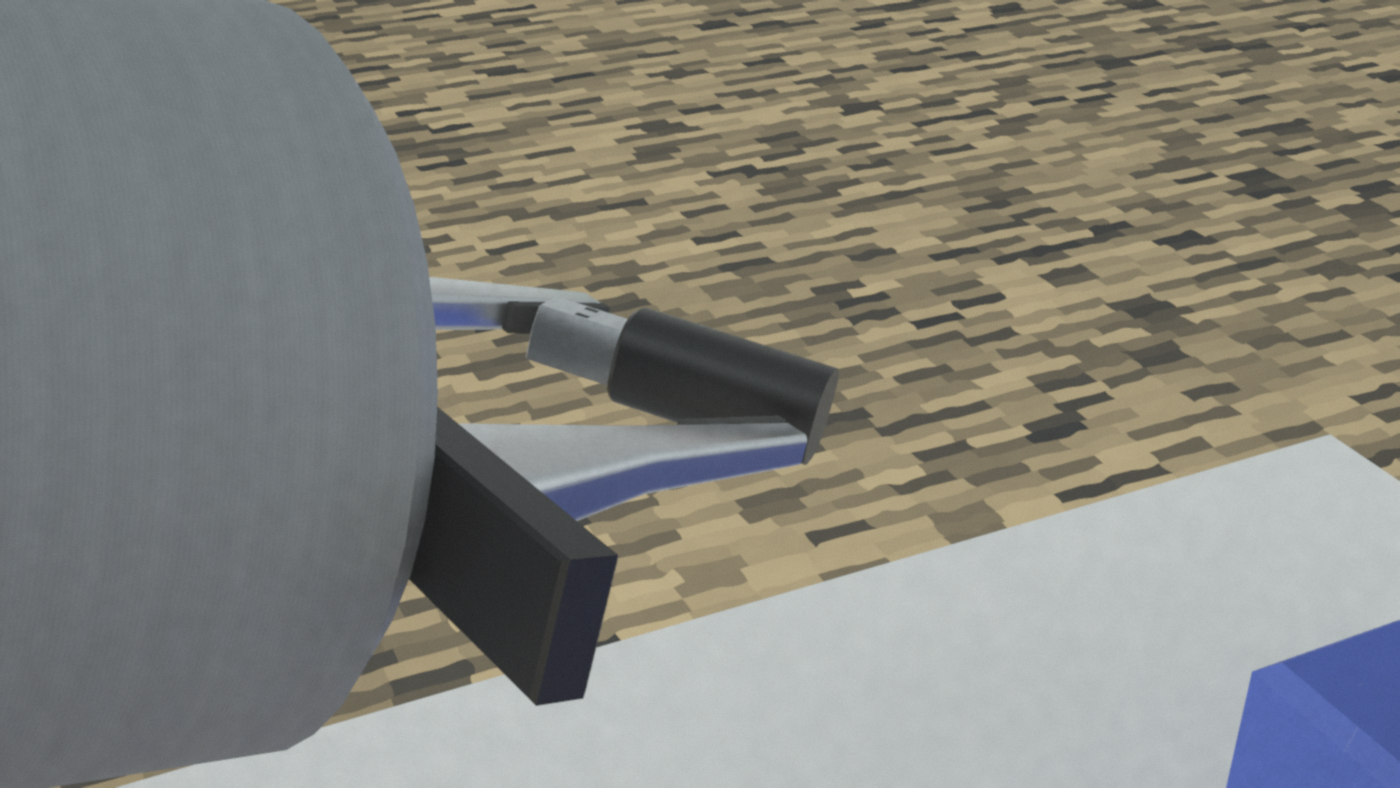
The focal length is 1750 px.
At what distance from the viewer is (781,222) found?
2.93 metres

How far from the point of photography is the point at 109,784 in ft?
5.77

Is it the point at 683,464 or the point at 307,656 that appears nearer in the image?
the point at 307,656

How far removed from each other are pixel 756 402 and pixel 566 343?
26 mm

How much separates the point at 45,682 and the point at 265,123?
0.05 meters

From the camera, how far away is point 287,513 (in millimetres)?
150

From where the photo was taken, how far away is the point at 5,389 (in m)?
0.13

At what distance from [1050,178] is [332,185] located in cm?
303.8

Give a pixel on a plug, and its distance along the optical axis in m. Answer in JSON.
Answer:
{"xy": [683, 367], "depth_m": 0.219}

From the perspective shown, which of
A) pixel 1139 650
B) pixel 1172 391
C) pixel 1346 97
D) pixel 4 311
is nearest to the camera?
pixel 4 311

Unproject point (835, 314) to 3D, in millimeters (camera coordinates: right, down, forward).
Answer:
(205, -121, 2647)

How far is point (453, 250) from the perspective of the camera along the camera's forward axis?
9.248 ft

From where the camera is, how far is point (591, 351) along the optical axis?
0.736 ft

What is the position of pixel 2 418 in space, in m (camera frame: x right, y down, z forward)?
(-0.053, 0.002, 0.133)

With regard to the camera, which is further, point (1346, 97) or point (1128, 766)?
point (1346, 97)

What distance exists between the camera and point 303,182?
0.501 feet

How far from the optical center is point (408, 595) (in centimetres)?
203.4

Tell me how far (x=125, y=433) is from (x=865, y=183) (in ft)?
9.75
